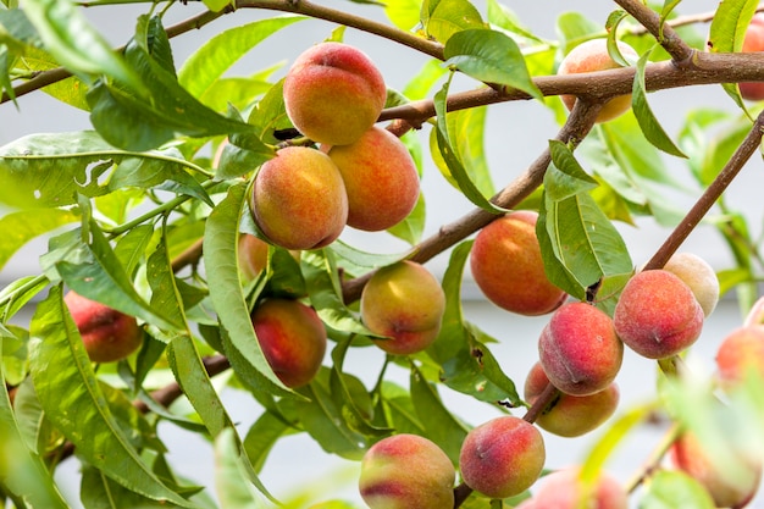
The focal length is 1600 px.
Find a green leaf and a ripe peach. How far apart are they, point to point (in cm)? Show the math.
Green leaf: pixel (83, 402), depth: about 98.5 cm
Ripe peach: pixel (333, 93), depth: about 95.1 cm
Gap across the image: about 24.2 cm
Depth gap = 98.5 - 95.1 = 3.4 cm
Straight-line distance = sqrt(gap across the image^2 + depth gap^2) = sqrt(24.2^2 + 3.4^2) = 24.4 cm
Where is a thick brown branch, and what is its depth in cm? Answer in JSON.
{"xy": [502, 198], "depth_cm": 105.9}
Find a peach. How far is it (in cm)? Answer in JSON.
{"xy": [377, 180], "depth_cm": 98.9}
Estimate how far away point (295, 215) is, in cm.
95.4
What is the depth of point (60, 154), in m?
0.96
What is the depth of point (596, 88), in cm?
95.7
